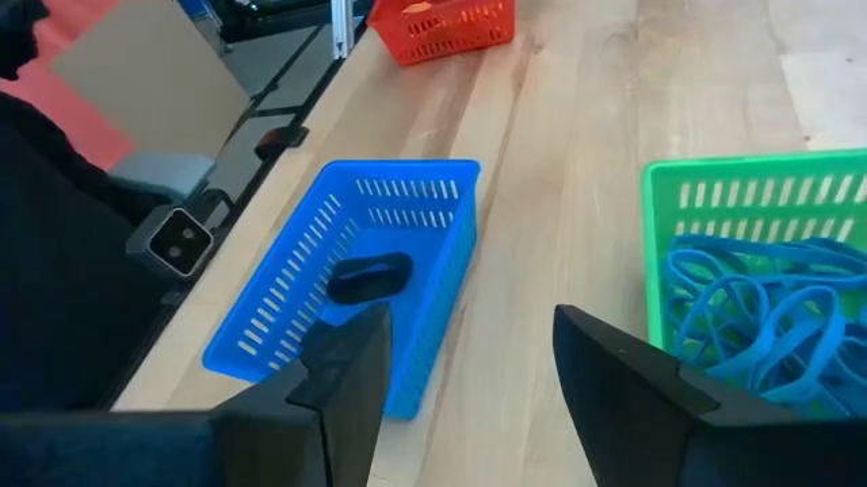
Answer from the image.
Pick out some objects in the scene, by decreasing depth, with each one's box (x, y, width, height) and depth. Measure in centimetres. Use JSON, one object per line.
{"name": "blue plastic basket", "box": [203, 160, 277, 259], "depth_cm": 29.6}
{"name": "black oval object", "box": [326, 253, 87, 51], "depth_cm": 28.0}
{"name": "green plastic basket", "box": [642, 150, 225, 202], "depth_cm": 20.3}

